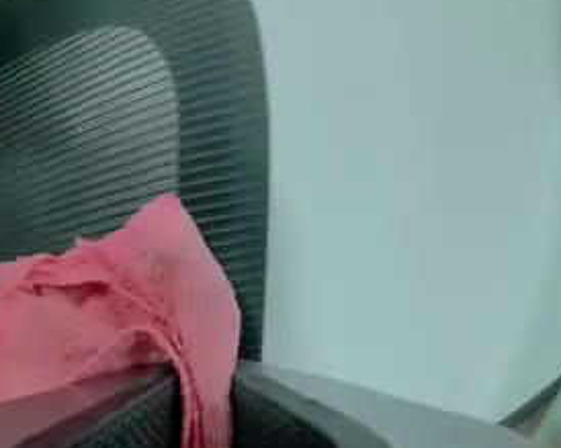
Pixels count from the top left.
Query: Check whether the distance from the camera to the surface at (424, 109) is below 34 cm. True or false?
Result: true
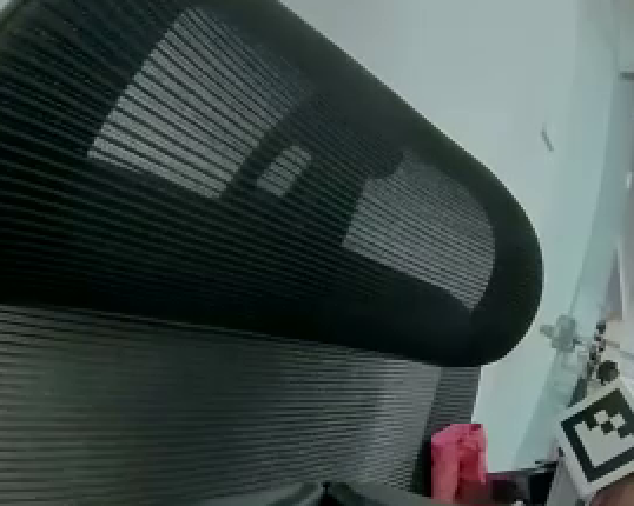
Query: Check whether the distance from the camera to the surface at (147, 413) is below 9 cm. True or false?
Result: false
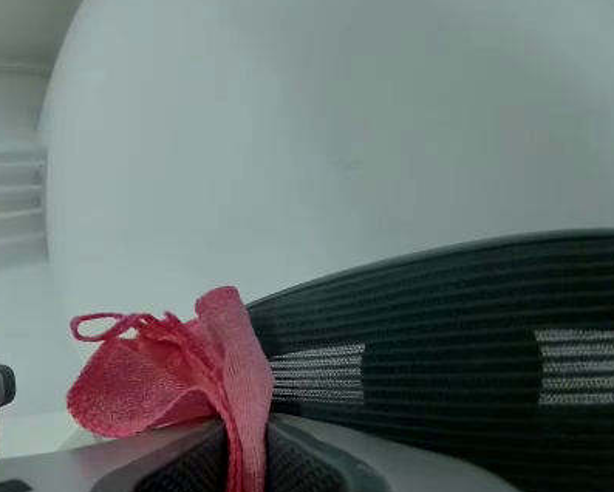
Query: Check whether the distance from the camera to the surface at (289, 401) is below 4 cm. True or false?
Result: false
